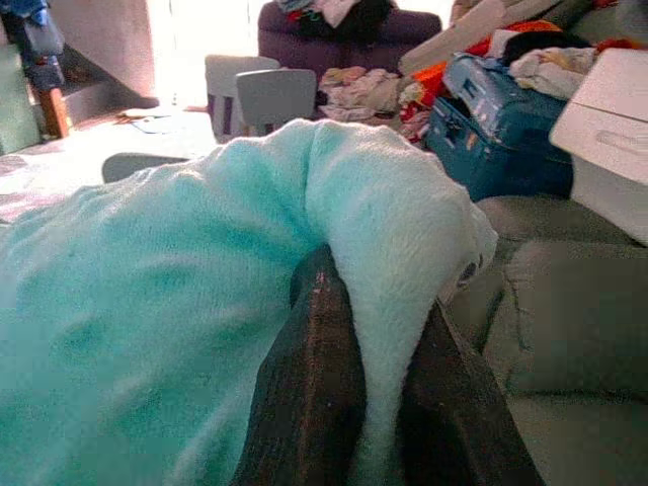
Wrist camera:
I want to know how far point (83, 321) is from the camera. about 95 mm
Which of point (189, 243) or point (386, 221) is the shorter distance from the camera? point (386, 221)
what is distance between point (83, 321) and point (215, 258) about 32 mm
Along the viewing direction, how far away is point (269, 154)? about 117 mm
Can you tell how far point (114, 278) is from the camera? about 100 mm
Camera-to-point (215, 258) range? about 104 mm
